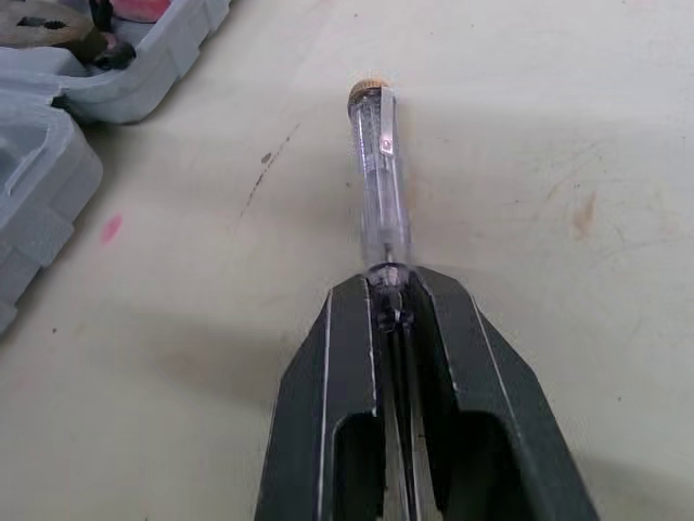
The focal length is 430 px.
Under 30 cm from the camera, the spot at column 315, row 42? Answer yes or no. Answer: Yes.
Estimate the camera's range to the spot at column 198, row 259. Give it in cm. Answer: I'd say 11.2 cm.
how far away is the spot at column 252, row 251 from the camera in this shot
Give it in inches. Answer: The camera is 4.4 in from the spot at column 252, row 251.
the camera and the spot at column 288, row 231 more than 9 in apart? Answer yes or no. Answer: No.
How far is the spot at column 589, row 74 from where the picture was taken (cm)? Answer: About 12.6 cm.
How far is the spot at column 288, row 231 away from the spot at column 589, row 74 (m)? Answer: About 0.102 m apart.
